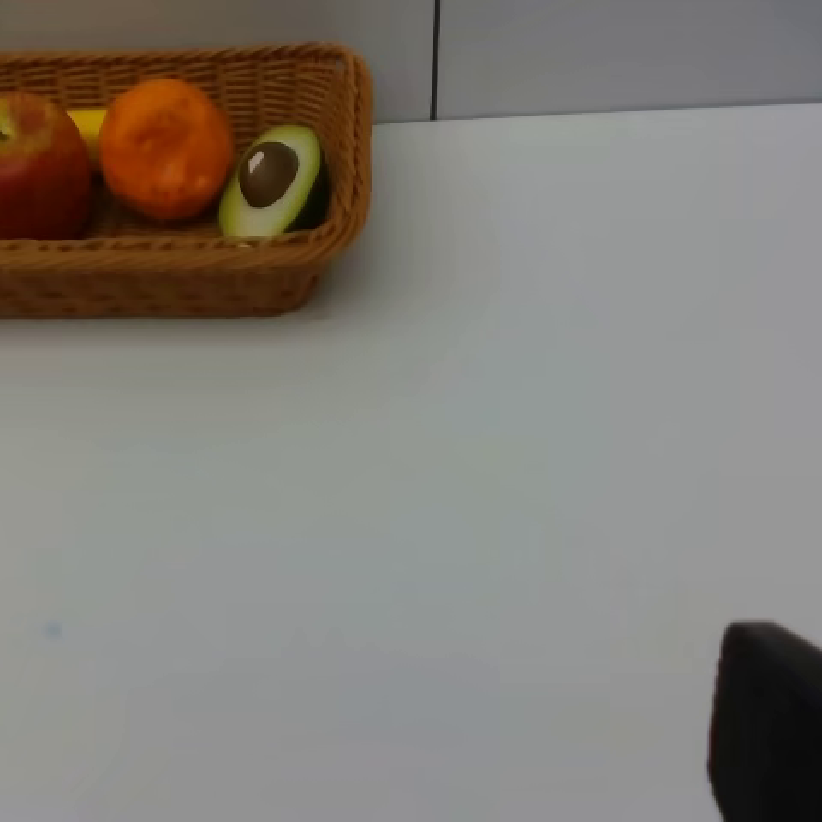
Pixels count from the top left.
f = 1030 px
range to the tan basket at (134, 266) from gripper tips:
39.2 centimeters.
